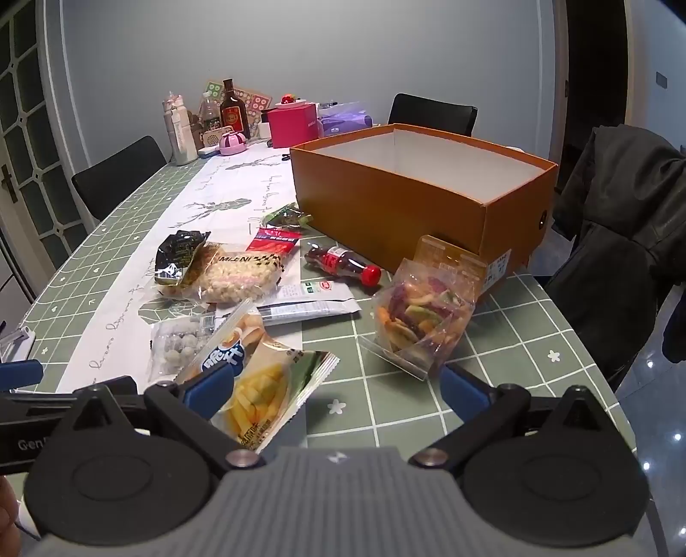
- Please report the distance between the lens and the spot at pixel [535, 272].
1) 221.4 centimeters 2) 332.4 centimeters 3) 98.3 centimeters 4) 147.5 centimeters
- 4
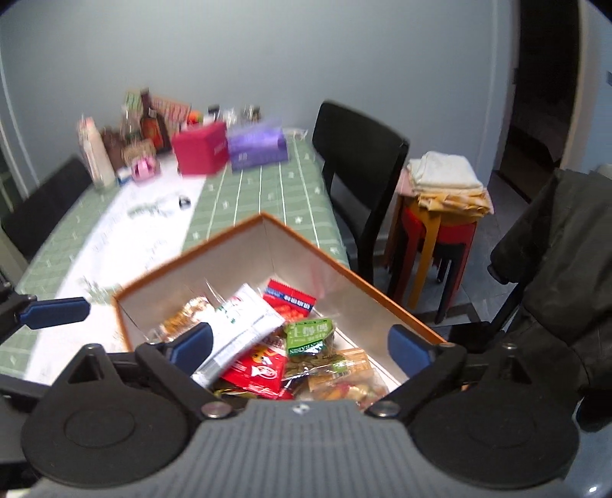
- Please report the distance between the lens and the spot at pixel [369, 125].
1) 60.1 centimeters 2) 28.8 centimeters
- 1
